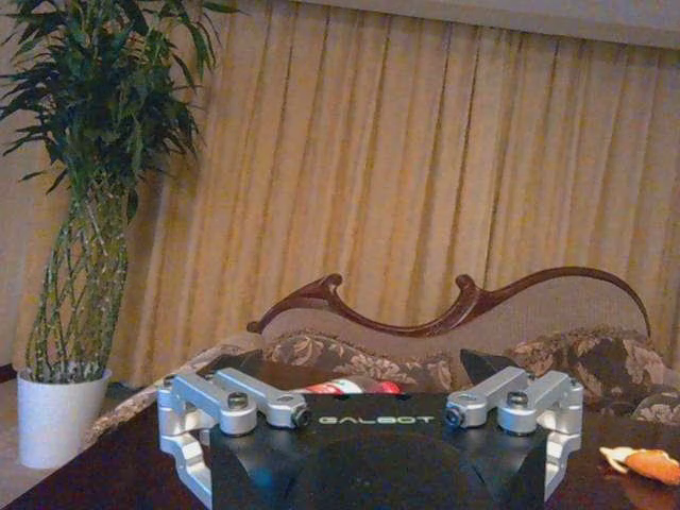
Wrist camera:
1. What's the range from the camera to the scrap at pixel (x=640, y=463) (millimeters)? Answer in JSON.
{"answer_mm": 417}
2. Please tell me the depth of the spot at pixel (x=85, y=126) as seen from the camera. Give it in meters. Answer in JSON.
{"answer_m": 1.557}
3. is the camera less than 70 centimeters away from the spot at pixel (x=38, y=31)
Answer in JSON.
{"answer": false}
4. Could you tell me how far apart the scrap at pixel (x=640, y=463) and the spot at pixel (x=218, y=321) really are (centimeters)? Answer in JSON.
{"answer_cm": 216.7}
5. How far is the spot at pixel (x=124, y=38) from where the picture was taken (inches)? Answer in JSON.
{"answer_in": 60.6}
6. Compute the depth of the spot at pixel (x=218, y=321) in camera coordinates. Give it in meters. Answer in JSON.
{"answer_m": 2.338}
